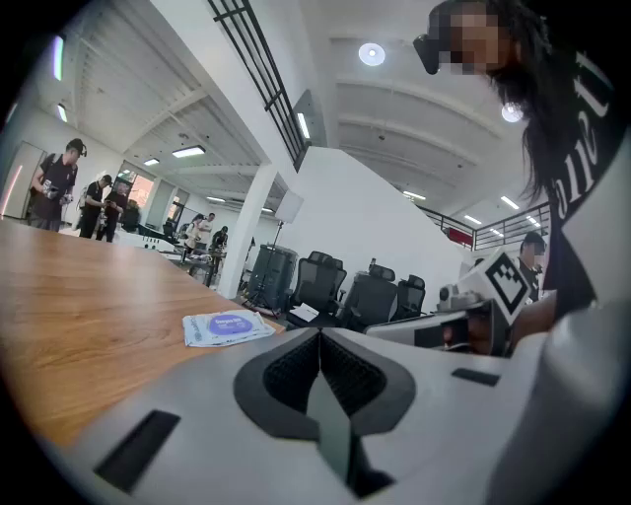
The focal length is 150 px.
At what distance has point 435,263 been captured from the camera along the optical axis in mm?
2484

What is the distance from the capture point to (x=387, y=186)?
279.6 centimetres

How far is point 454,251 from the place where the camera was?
244.7 centimetres

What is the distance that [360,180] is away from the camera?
2883mm

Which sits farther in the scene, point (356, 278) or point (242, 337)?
point (356, 278)

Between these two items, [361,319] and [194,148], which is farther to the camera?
[194,148]

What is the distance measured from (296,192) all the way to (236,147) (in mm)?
1532

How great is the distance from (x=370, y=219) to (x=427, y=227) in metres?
1.219

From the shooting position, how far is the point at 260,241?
13.104 feet

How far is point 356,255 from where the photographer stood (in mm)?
2688

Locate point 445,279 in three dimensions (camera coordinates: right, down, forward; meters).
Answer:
(2.533, 0.540, 2.409)

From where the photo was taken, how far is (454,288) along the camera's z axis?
13.5cm

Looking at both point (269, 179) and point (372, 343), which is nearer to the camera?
point (372, 343)

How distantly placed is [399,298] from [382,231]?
4.370ft

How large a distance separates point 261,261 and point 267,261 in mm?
104

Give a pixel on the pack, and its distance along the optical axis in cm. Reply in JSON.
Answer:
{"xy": [226, 326], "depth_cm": 30.4}

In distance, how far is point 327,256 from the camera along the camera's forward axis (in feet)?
6.357

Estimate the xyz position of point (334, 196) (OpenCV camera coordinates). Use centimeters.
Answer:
(34.3, -113.7, 290.8)
